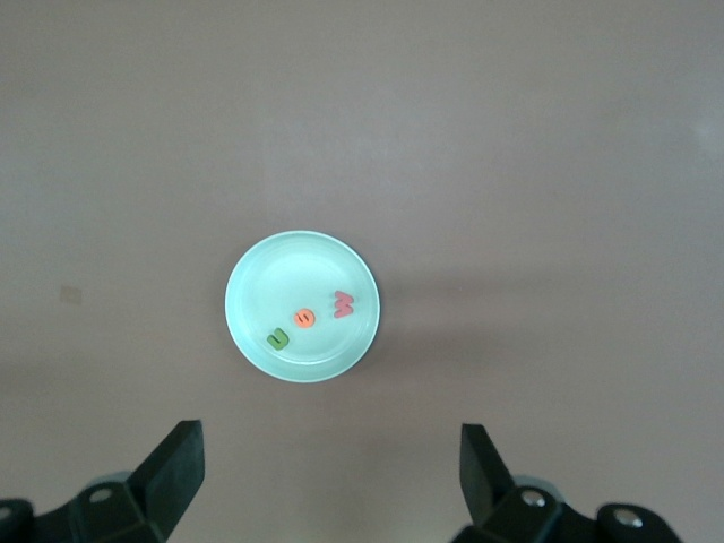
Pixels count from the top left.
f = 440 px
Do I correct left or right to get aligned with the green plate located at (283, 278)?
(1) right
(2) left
(2)
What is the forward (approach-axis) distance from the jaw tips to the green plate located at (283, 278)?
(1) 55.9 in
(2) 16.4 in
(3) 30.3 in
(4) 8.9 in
(2)
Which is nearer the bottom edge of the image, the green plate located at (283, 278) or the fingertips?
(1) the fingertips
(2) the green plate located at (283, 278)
(1)
